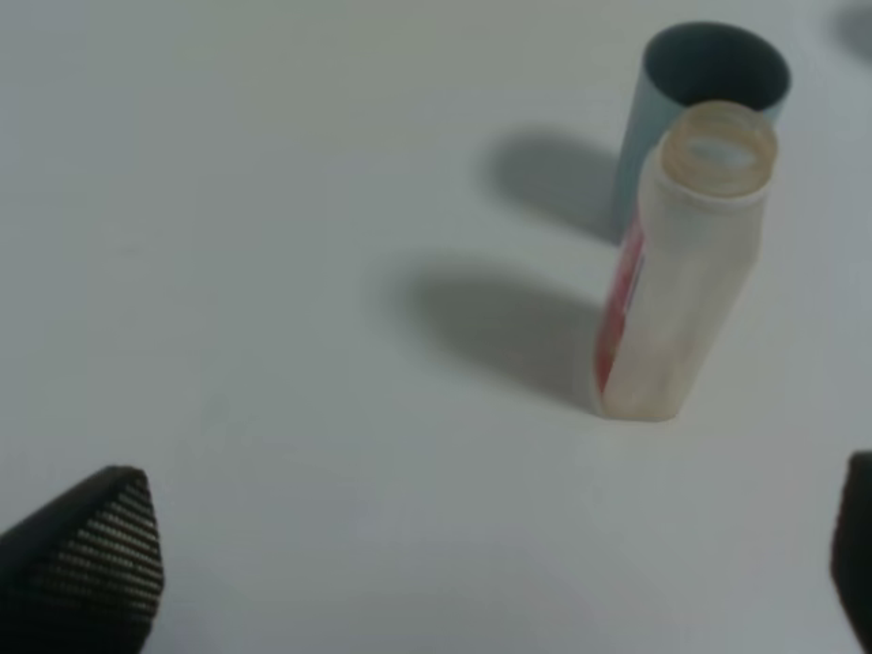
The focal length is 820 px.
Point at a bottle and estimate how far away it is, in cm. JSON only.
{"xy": [691, 241], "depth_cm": 30.9}
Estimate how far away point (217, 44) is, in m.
0.549
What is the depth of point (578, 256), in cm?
45.0
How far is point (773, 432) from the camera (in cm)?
38.8
